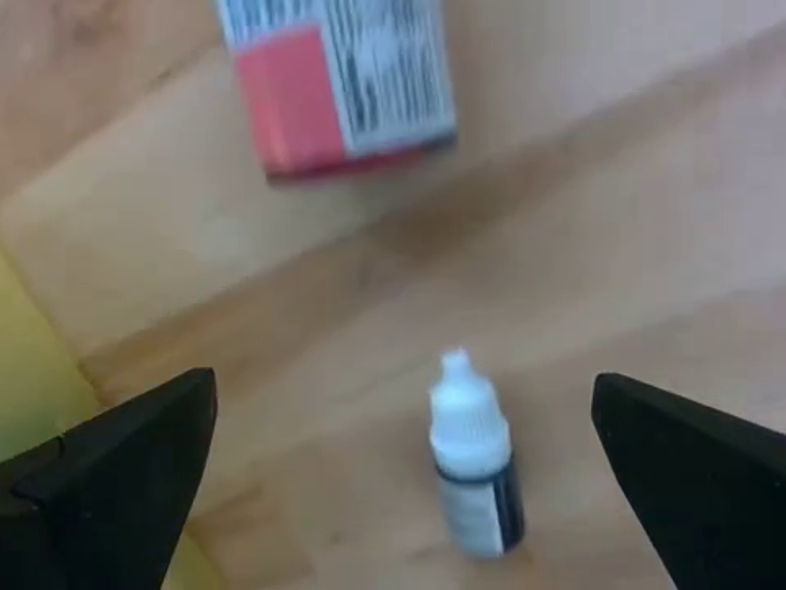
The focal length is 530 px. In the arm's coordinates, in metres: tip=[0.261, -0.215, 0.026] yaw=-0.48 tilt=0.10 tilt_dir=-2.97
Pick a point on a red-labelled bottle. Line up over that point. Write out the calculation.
Red-labelled bottle: at (341, 74)
Where the gripper would land: (407, 345)
Error right in the picture ≈ -0.011 m
Error up in the picture ≈ 0.061 m
Picture right, in the arm's axes = (cos(yaw), sin(yaw)) = (cos(-0.48), sin(-0.48)) = (0.887, -0.462)
Picture up, in the arm's axes = (-sin(yaw), cos(yaw)) = (0.462, 0.887)
Move = error right * picture right + error up * picture up = -0.011 * (0.887, -0.462) + 0.061 * (0.462, 0.887) = (0.018, 0.059) m
New position = tip + move = (0.261, -0.215) + (0.018, 0.059) = (0.279, -0.156) m
Distance to move = sqrt(0.018^2 + 0.059^2) = 0.062 m
Lined up to begin with (within 0.02 m)? 0.062 >= 0.02, so no
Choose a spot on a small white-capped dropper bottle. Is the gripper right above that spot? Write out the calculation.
Small white-capped dropper bottle: at (472, 464)
Where the gripper would land: (407, 345)
Error right in the picture ≈ 0.016 m
Error up in the picture ≈ -0.019 m
Picture right, in the arm's axes = (cos(yaw), sin(yaw)) = (cos(-0.48), sin(-0.48)) = (0.887, -0.462)
Picture up, in the arm's axes = (-sin(yaw), cos(yaw)) = (0.462, 0.887)
Move = error right * picture right + error up * picture up = 0.016 * (0.887, -0.462) + (-0.019) * (0.462, 0.887) = (0.005, -0.024) m
New position = tip + move = (0.261, -0.215) + (0.005, -0.024) = (0.266, -0.239) m
Distance to move = sqrt(0.005^2 + (-0.024)^2) = 0.025 m
Lined up (within 0.02 m)? 0.025 >= 0.02, so no
